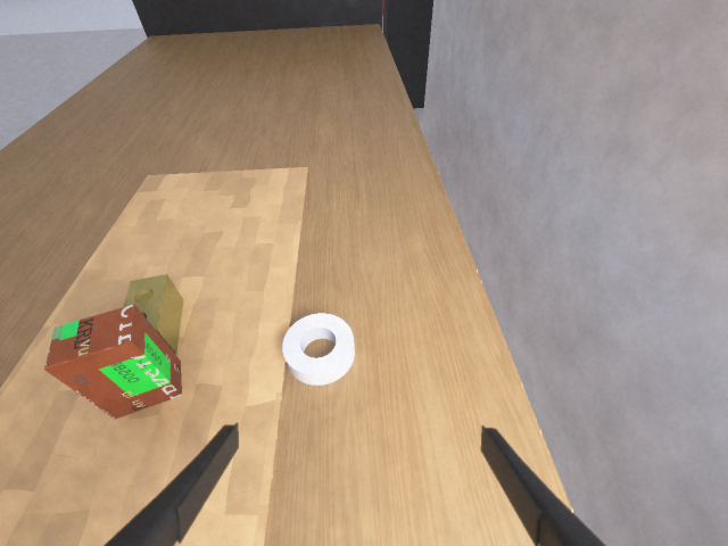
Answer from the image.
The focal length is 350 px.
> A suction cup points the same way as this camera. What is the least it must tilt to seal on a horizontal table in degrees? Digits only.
43
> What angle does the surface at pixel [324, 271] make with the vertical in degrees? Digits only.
90
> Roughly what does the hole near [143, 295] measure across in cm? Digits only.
1.7
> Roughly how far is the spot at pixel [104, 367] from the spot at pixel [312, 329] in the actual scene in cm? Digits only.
15.6
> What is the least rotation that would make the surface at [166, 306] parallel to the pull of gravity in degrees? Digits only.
2
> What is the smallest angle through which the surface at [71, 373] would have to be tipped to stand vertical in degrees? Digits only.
0
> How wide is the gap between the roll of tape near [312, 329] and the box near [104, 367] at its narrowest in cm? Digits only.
9.0
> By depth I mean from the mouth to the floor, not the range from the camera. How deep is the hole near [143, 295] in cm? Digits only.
0.5
